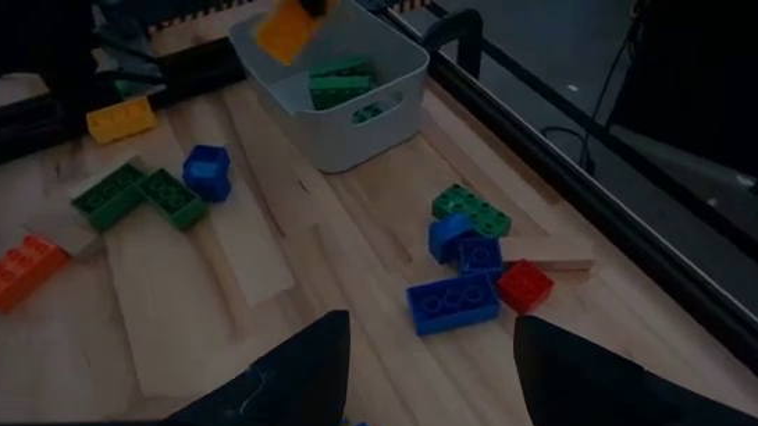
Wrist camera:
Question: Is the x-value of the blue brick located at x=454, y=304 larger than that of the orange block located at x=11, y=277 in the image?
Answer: Yes

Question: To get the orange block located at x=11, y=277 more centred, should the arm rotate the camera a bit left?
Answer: Yes

